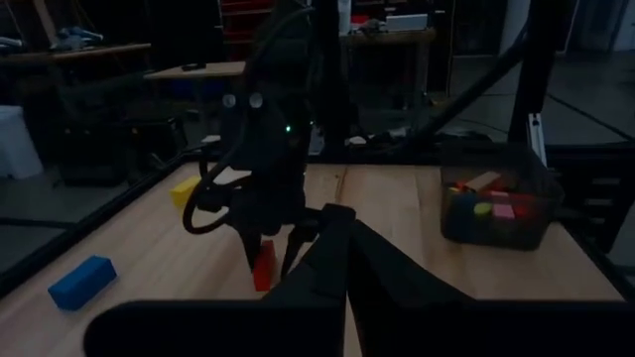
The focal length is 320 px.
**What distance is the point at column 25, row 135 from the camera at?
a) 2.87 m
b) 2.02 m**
a

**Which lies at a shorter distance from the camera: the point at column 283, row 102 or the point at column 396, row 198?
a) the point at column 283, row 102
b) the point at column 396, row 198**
a

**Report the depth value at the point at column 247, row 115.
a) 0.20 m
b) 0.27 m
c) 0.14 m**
b

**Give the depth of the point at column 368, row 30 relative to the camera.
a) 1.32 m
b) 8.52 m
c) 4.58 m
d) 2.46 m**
d

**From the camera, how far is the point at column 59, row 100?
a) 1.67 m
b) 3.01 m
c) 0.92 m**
b

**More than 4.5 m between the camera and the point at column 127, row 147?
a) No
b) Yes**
a

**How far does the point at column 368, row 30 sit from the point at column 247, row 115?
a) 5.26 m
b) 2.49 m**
b

